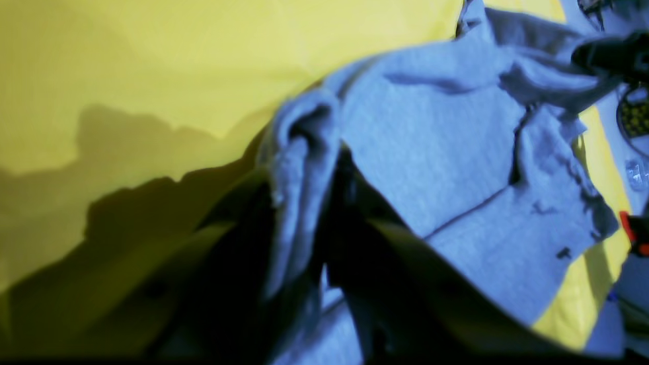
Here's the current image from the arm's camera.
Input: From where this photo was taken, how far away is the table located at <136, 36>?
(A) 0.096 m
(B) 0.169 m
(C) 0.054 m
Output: B
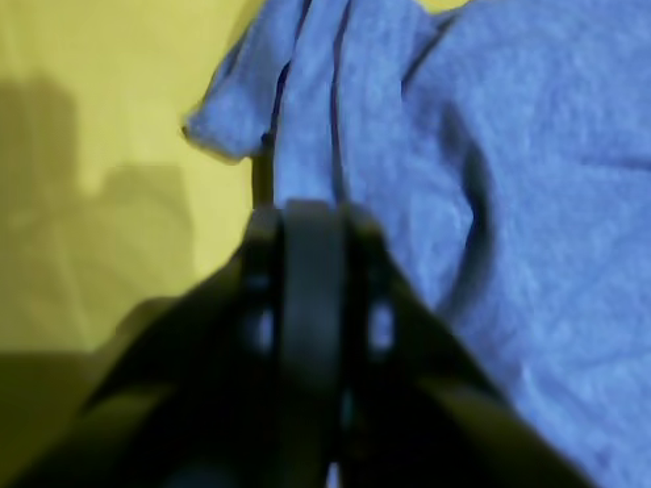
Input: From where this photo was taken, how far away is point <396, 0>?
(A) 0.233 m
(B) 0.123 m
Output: A
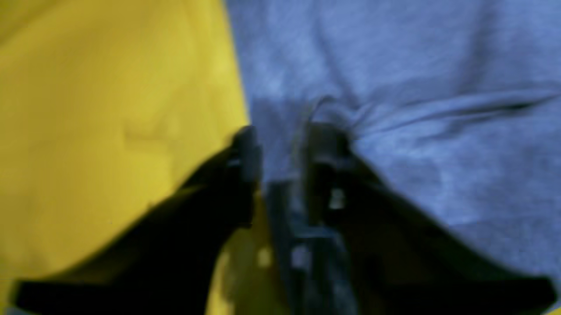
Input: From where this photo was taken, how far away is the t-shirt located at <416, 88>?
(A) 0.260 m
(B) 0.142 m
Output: B
